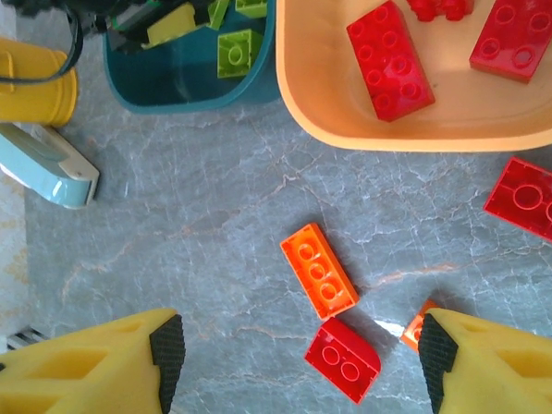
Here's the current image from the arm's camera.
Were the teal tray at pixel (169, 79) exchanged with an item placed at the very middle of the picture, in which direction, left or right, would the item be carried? Left
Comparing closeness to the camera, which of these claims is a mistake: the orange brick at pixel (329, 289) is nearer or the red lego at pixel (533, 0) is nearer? The orange brick is nearer
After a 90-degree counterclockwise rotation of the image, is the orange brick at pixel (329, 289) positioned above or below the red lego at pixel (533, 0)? Below
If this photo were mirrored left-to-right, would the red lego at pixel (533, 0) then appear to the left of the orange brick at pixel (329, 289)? Yes
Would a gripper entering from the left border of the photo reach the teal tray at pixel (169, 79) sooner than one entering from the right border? Yes
